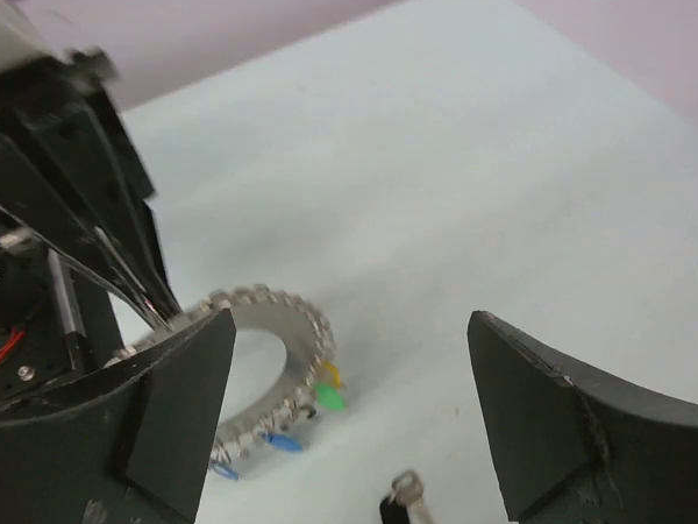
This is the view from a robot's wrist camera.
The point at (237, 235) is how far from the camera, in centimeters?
51.7 cm
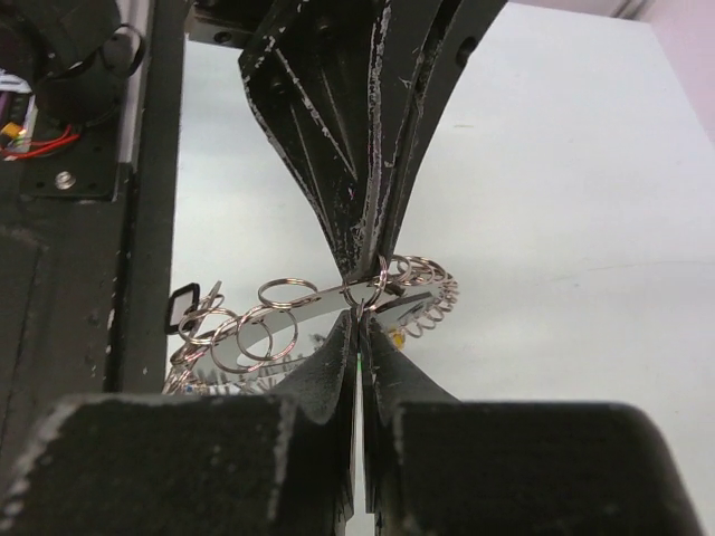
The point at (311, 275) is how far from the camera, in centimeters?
39.8 cm
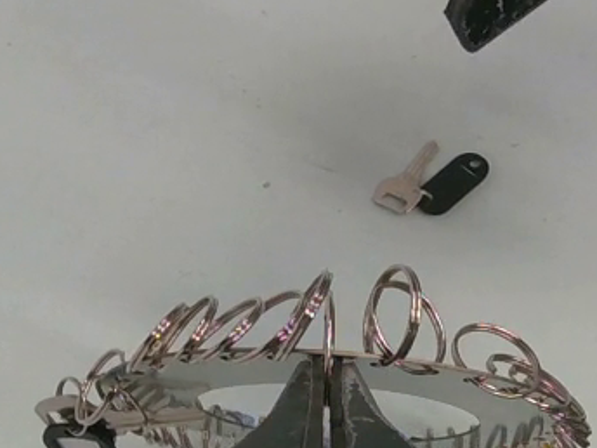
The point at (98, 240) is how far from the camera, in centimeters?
39.7 cm
